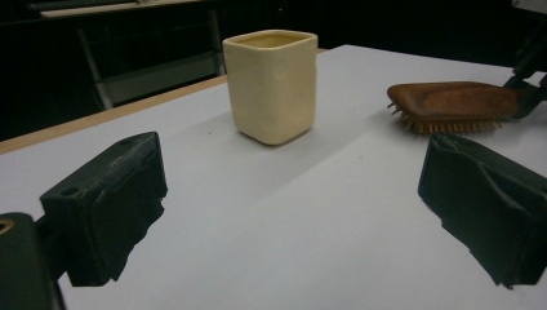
If you slide a sheet of paper down over the printed photo from its top edge, which of the cup at column 270, row 56 or the brush at column 443, row 106 gets hidden first?
[A] the cup
[B] the brush
A
Suppose the image were accidentally flipped horizontally. Would the cup at column 270, row 56 then show up to the right or left of the brush at column 443, row 106?
[A] left
[B] right
B
If the image were flipped so that up becomes down, which side of the brush at column 443, row 106 would the cup at column 270, row 56 be on, left or right?
[A] left
[B] right
A
